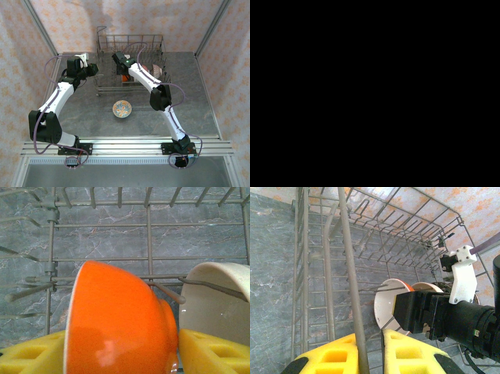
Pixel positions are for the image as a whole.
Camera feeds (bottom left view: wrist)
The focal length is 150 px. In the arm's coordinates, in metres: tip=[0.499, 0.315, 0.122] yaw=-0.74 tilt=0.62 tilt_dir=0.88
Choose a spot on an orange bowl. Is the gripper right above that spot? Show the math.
Orange bowl: at (117, 323)
Going straight down, the gripper lands at: (127, 336)
Gap right in the picture ≈ -0.004 m
Gap up in the picture ≈ 0.011 m
Picture right, in the arm's axes = (cos(yaw), sin(yaw)) = (cos(-0.74), sin(-0.74)) = (0.738, -0.674)
Picture up, in the arm's axes = (-sin(yaw), cos(yaw)) = (0.674, 0.738)
Move = gap right × picture right + gap up × picture up = -0.004 × (0.738, -0.674) + 0.011 × (0.674, 0.738) = (0.004, 0.011) m
Target = tip + move = (0.499, 0.315) + (0.004, 0.011) = (0.503, 0.326) m
Length of the move = √(0.004² + 0.011²) = 0.012 m
Lined up (within 0.02 m)? 0.012 < 0.02, so yes
